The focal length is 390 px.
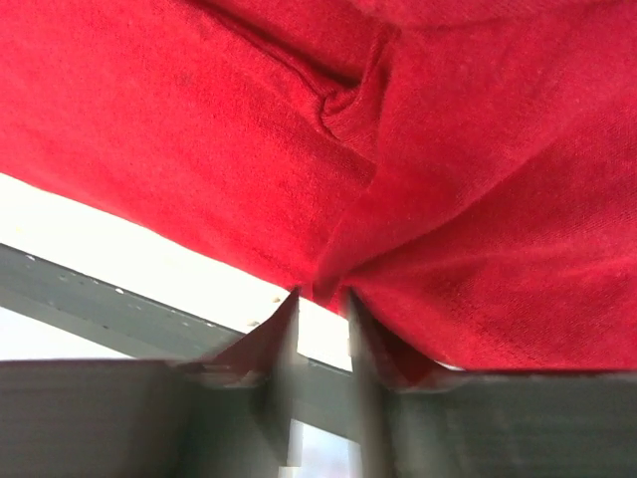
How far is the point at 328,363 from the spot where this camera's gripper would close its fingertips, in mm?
110

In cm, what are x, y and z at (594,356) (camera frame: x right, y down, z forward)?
(9.3, 3.8, 13.4)

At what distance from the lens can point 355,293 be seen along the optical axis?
132mm

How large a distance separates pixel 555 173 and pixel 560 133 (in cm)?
1.1

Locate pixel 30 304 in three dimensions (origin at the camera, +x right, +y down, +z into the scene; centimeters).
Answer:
(-24.6, 4.9, 32.2)

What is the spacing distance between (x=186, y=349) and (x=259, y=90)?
229 millimetres

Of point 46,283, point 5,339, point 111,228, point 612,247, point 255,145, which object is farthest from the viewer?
point 5,339

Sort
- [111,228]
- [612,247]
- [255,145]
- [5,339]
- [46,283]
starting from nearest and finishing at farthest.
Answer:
[612,247], [255,145], [111,228], [46,283], [5,339]

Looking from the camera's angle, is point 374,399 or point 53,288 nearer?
point 374,399

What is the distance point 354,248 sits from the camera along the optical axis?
12.2cm

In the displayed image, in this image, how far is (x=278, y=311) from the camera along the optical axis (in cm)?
11.2

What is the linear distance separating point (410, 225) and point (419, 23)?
0.162ft

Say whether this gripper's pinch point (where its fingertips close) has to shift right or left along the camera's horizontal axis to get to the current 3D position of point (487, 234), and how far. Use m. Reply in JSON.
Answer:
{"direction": "right", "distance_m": 0.046}

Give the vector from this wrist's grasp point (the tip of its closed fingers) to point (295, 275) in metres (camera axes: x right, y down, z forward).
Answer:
(-0.012, -0.005, 0.023)

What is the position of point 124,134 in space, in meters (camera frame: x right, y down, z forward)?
(-0.075, -0.041, 0.144)

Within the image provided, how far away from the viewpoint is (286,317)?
0.109 meters

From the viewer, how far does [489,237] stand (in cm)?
10.7

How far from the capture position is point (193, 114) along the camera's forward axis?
0.127 meters

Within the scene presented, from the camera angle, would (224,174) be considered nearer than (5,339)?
Yes

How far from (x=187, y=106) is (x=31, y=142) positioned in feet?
0.294

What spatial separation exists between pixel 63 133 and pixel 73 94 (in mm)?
24

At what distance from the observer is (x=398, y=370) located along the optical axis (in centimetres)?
7.0

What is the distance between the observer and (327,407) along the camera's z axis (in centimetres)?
29.1

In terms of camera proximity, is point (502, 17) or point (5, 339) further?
point (5, 339)

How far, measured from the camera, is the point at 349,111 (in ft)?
0.321

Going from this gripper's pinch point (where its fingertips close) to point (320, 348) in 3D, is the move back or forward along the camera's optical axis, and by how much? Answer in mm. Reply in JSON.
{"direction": "forward", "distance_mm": 83}

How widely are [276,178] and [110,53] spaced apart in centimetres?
6.3
